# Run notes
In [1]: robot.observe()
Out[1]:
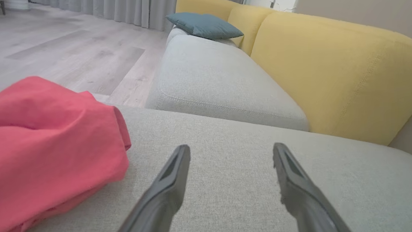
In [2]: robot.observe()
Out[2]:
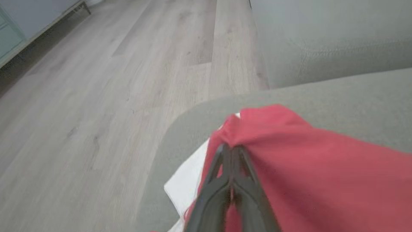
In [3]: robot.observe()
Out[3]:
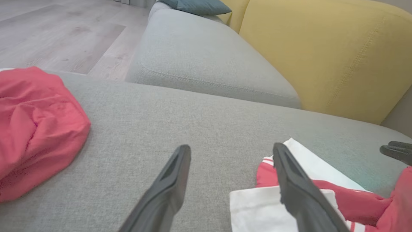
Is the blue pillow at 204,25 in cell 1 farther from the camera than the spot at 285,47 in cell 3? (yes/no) yes
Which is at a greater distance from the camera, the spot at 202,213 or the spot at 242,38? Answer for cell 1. the spot at 242,38
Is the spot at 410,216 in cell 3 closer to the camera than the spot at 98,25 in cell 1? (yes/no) yes
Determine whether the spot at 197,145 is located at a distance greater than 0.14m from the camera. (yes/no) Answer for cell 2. yes
